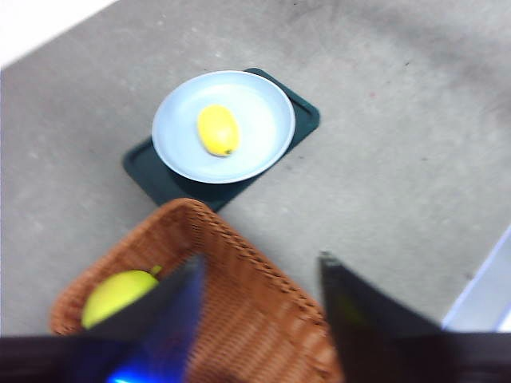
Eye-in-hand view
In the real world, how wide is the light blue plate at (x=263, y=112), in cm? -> I'd say 20.3 centimeters.
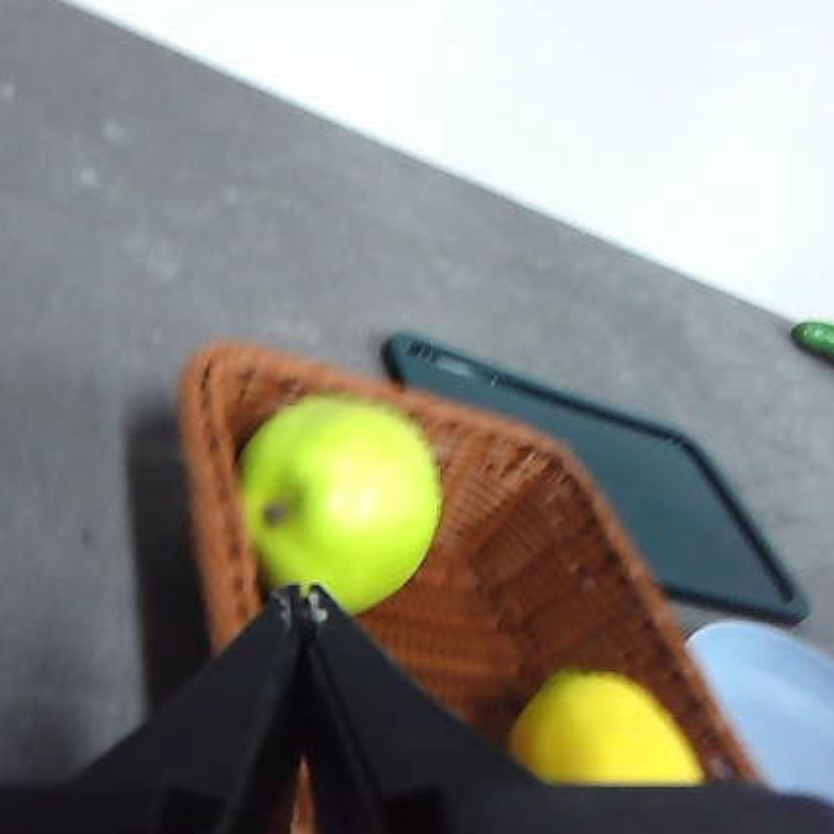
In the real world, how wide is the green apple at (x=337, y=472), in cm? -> I'd say 7.2 centimeters.
